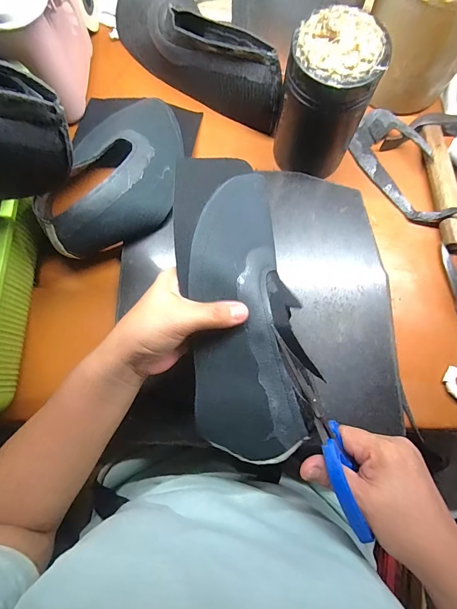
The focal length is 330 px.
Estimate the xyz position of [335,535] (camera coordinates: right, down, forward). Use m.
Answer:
(0.090, 0.193, 0.274)

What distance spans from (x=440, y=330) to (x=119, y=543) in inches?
15.28

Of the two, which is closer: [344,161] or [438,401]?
[438,401]

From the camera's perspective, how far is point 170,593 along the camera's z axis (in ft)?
0.698

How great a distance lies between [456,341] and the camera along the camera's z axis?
37.9cm

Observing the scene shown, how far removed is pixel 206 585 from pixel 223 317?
0.184m

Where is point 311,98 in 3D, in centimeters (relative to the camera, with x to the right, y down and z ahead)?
(8.3, -20.5, 32.6)

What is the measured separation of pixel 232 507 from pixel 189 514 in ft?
0.139

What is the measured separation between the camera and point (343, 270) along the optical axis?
38.4cm

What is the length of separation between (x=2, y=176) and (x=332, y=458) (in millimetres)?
348

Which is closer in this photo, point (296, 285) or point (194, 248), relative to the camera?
point (194, 248)

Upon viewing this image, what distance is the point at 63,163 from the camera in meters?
0.262

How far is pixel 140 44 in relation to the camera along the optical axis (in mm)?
454

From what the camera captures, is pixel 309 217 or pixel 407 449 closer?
pixel 407 449

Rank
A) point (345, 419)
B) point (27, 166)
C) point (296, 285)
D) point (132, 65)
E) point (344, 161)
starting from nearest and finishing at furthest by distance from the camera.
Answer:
point (27, 166)
point (345, 419)
point (296, 285)
point (344, 161)
point (132, 65)

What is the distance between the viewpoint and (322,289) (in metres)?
0.381

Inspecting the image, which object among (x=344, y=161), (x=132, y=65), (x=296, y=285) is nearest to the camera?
(x=296, y=285)

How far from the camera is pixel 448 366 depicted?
37.3 cm

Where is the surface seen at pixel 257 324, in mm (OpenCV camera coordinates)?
(24, 17, 271)

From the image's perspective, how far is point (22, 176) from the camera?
0.270 m

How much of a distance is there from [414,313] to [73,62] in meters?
0.534

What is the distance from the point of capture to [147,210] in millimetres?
372

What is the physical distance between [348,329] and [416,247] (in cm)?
14.6
